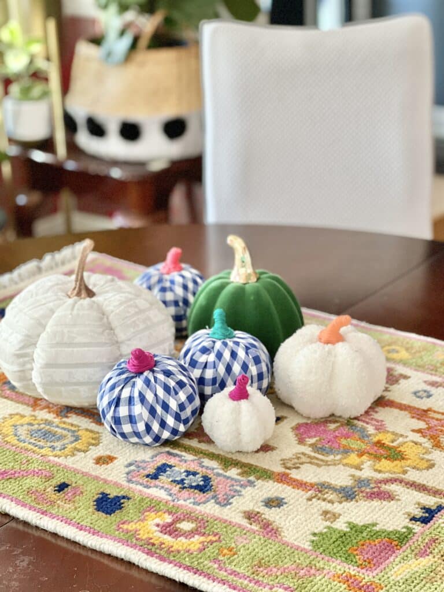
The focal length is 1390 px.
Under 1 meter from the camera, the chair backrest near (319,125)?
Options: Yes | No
No
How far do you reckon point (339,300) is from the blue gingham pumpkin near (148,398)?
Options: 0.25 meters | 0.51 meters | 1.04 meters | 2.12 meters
0.51 meters
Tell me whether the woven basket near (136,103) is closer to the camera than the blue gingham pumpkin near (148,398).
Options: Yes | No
No
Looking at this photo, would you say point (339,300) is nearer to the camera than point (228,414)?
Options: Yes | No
No
